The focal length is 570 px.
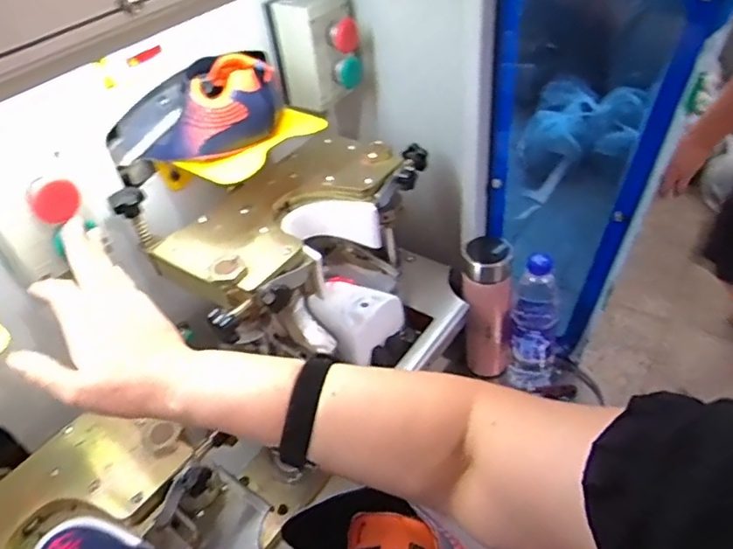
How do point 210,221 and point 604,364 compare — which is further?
point 604,364

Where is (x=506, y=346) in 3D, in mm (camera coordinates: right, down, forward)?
(204, 106, 831)

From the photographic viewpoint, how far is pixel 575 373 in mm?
842

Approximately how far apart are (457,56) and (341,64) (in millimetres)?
145

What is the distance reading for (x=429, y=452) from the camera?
37.5 cm

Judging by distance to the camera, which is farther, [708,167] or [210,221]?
[708,167]

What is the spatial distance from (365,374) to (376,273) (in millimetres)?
349

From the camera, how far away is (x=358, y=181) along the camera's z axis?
653 mm

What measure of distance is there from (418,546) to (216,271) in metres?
0.373

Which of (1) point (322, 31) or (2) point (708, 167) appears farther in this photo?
(2) point (708, 167)

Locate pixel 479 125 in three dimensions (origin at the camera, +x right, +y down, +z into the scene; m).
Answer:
(0.134, -0.177, 0.673)

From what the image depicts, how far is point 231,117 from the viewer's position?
1.822ft

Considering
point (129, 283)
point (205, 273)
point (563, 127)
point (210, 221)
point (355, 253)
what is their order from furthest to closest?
point (563, 127) > point (355, 253) > point (210, 221) > point (205, 273) > point (129, 283)

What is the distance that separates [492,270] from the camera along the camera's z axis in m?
0.733

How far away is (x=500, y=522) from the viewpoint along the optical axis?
34.0cm

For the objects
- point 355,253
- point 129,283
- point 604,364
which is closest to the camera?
point 129,283

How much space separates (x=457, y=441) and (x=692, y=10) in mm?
440

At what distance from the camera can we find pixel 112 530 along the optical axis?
506mm

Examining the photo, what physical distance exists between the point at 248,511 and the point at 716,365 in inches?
65.58

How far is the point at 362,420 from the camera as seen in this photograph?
38.3cm

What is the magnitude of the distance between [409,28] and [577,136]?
7.593 feet

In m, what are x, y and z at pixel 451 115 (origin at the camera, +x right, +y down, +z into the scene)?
(0.103, -0.192, 0.687)

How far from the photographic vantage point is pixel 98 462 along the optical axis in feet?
2.244
